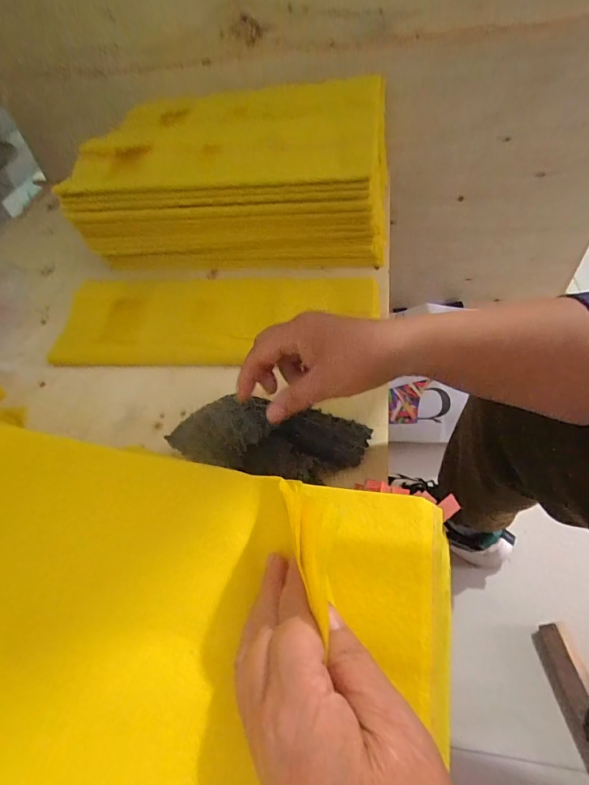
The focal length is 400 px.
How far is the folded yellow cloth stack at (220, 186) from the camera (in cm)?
52.9
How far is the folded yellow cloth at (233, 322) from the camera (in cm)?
45.5
